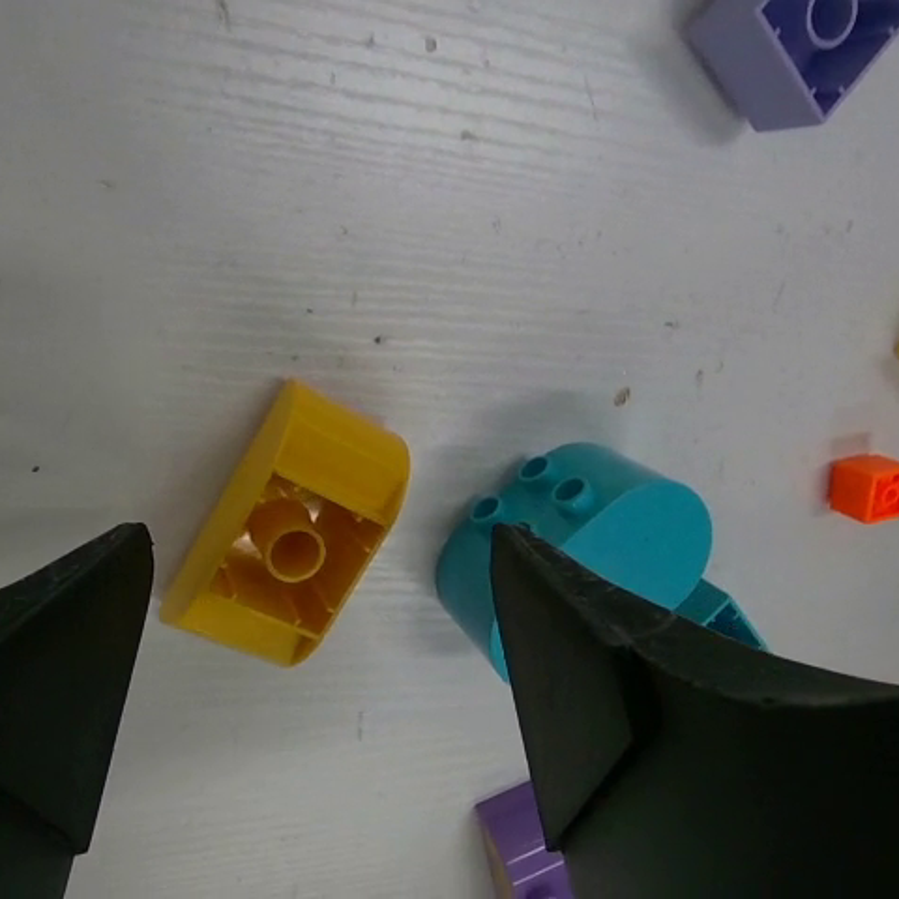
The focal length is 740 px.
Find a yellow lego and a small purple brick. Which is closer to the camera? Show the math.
Yellow lego: at (304, 515), depth ~ 16.0 cm
Small purple brick: at (529, 871), depth ~ 21.9 cm
Compare the depths: 16.0 < 21.9
Answer: yellow lego
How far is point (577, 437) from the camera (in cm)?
19.4
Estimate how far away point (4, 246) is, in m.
0.14
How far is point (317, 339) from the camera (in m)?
0.17
